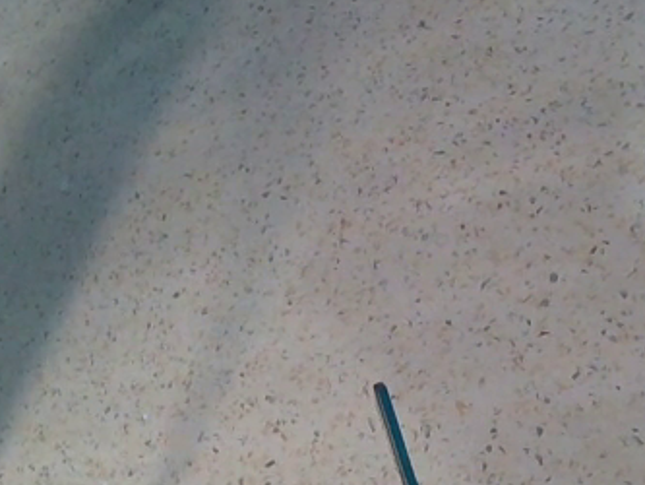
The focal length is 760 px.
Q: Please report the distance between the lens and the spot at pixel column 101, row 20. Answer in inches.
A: Estimated at 20.8 inches.
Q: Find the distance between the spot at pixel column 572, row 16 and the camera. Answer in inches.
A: I'd estimate 12.2 inches.
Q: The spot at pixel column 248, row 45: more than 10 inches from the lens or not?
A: Yep.
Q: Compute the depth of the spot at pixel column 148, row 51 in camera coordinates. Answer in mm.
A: Roughly 484 millimeters.
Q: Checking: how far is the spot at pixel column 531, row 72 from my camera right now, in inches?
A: The depth is 12.3 inches.
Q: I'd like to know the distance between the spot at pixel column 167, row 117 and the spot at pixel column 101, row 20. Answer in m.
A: Straight line: 0.118 meters.
